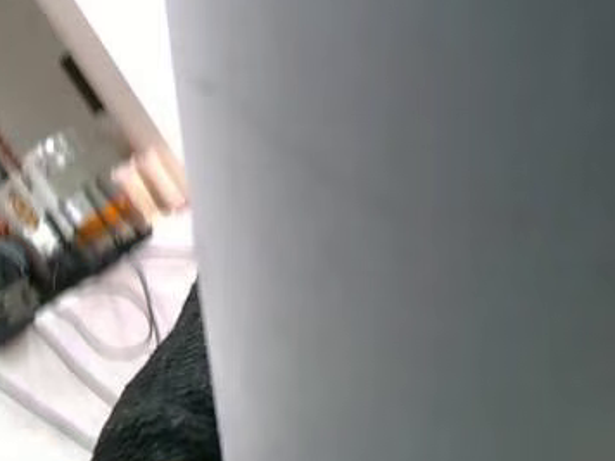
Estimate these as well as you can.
Find the depth of point <323, 106>. (Unit: centimetres) Tell me briefly.

Somewhere near 4.9 centimeters.

What's the depth to point <570, 104>, in centimetres? Tell me briefly.

Depth: 4.4 centimeters.

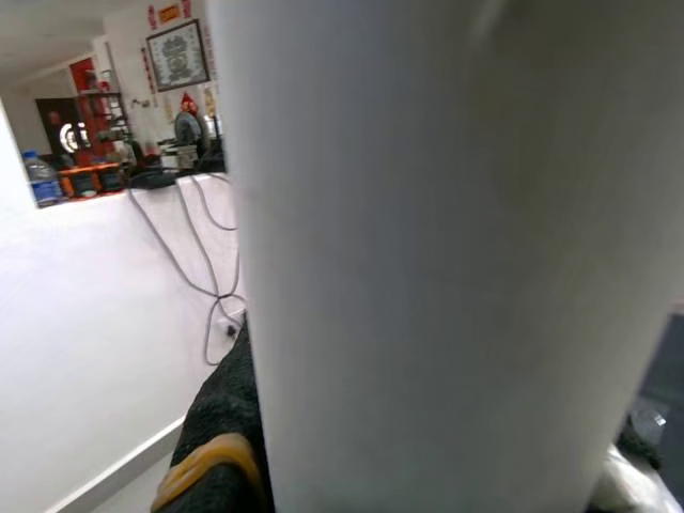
Find the depth of point <299, 71>. (Unit: centimetres) Tell me briefly.

Somewhere near 4.4 centimeters.

What's the depth to point <406, 232>, in centimetres? Tell me briefly.

Depth: 4.6 centimeters.

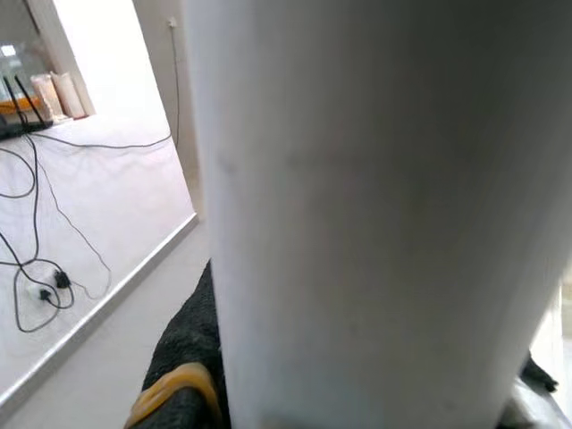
Find the depth of point <441, 354>. (Unit: centimetres) Tell me briefly.

Somewhere near 5.7 centimeters.

What's the depth to point <406, 186>, in centimetres? Tell me briefly.

Depth: 4.7 centimeters.

